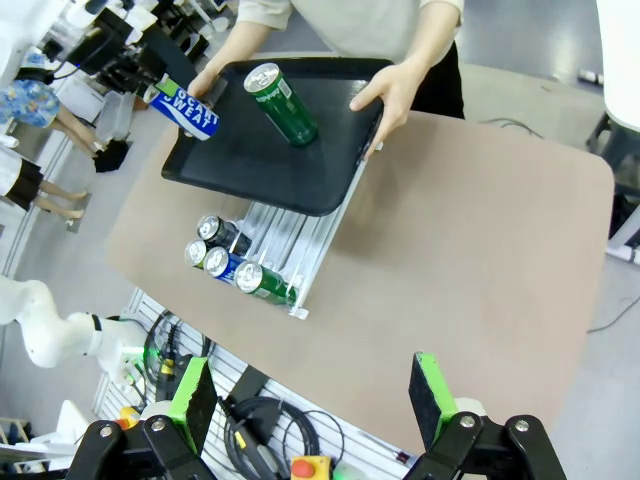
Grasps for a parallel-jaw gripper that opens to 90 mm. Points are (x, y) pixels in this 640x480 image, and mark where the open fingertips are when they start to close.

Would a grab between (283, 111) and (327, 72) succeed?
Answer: No

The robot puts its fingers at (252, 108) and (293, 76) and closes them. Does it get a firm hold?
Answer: Yes

